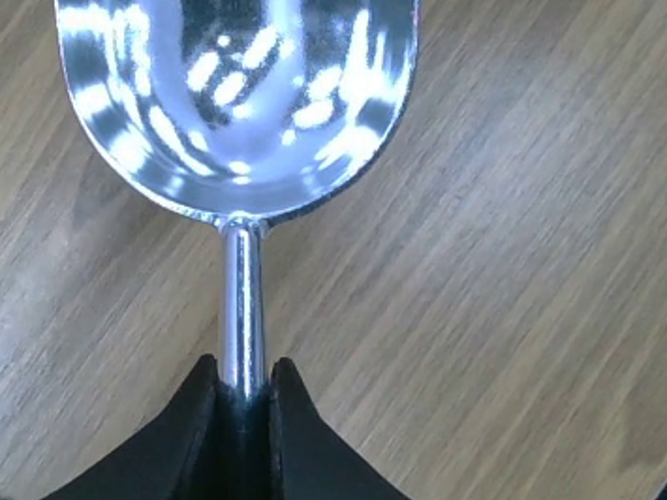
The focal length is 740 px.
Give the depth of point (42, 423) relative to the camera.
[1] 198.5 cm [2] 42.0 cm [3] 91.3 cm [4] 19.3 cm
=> 4
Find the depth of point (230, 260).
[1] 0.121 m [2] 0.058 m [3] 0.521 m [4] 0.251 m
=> 1
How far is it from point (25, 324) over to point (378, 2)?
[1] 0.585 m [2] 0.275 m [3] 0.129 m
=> 3
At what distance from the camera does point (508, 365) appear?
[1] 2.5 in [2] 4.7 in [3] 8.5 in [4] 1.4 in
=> 3
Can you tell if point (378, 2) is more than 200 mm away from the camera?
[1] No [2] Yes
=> 1
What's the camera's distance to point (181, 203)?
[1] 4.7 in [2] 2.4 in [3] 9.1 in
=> 1
